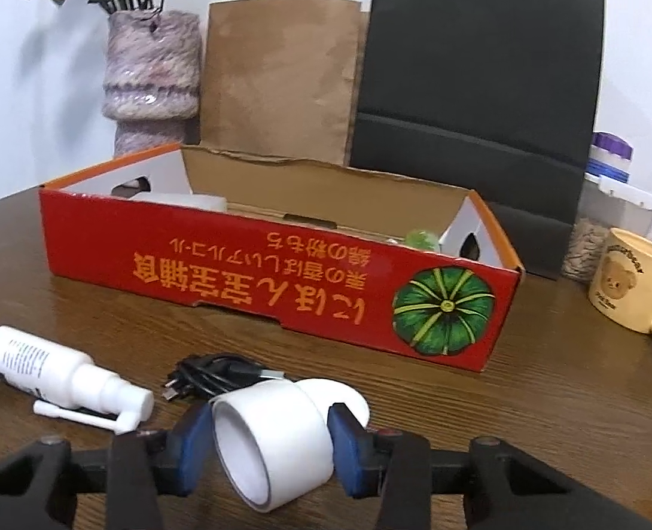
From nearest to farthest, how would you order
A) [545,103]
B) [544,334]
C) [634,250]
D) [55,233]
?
[55,233], [544,334], [634,250], [545,103]

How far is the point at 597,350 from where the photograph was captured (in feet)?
1.045

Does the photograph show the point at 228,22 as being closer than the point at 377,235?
No

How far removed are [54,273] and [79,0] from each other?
583 mm

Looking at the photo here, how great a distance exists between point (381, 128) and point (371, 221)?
99mm

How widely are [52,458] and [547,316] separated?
1.261ft

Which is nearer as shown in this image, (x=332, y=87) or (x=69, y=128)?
(x=332, y=87)

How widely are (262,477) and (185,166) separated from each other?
0.413m

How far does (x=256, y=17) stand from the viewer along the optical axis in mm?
494

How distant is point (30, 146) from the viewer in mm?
708

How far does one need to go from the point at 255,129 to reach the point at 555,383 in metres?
0.431

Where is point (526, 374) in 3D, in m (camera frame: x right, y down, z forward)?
(0.136, 0.069, 0.270)

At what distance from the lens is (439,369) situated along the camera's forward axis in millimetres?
263

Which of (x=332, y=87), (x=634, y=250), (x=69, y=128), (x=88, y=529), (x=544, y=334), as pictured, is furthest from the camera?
(x=69, y=128)

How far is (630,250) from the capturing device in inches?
14.02

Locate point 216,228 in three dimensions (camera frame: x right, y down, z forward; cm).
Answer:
(-6.3, -2.2, 25.5)

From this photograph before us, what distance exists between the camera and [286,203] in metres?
0.483

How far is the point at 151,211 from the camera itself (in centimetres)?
25.9

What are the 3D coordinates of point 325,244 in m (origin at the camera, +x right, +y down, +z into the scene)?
(0.000, -0.011, 0.247)

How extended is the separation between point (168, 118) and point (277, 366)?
1.327 feet

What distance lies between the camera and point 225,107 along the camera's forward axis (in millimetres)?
539

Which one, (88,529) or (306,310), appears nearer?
(88,529)

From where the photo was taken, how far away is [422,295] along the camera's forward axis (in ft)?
0.817
